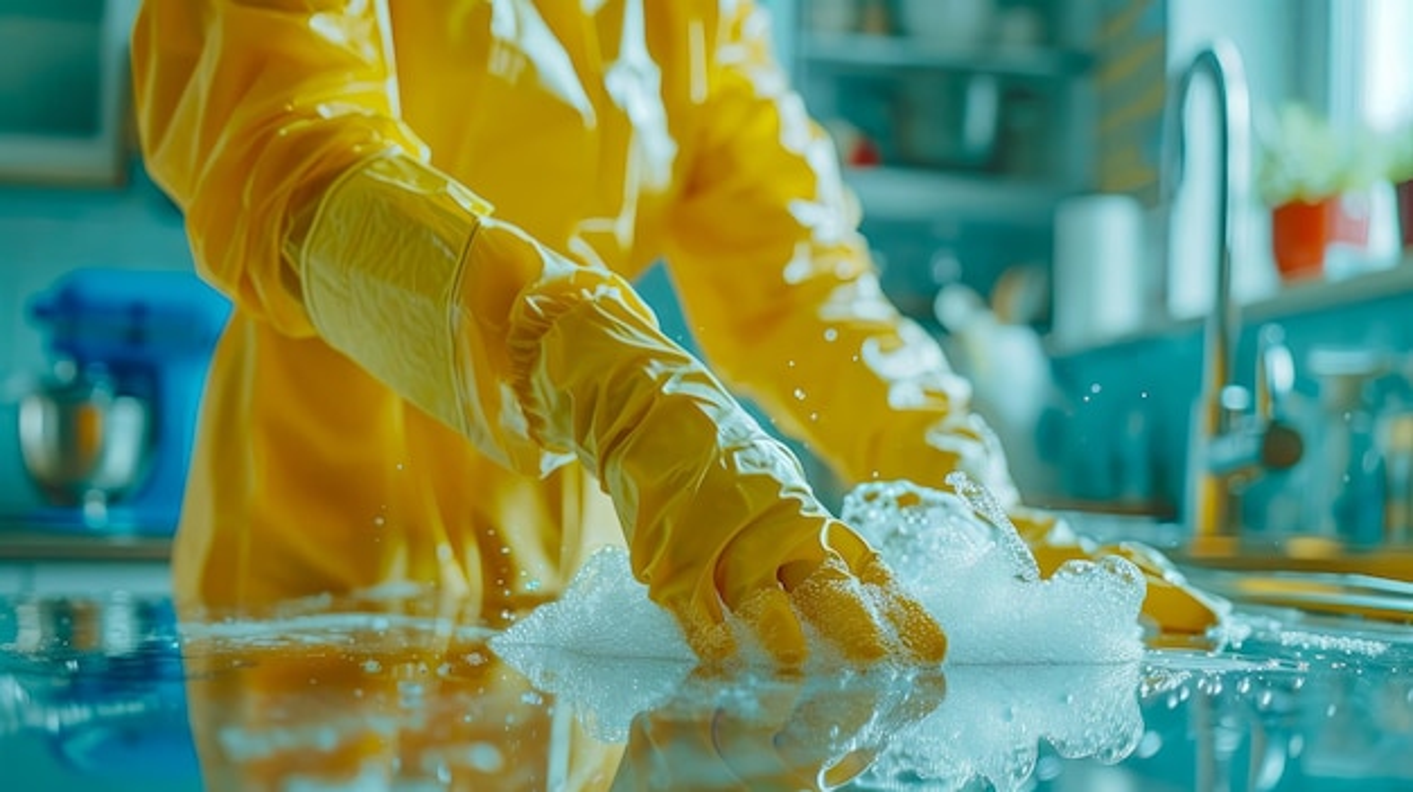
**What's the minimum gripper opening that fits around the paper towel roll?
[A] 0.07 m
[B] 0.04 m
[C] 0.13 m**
[C] 0.13 m

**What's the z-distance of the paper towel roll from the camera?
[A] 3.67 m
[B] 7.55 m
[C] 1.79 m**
[A] 3.67 m

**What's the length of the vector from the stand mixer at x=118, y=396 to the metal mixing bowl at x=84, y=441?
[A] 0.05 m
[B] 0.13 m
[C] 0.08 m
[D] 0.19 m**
[C] 0.08 m

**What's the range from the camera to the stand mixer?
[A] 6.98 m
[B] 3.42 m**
[B] 3.42 m

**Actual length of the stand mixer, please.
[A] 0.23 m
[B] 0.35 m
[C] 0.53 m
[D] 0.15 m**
[B] 0.35 m

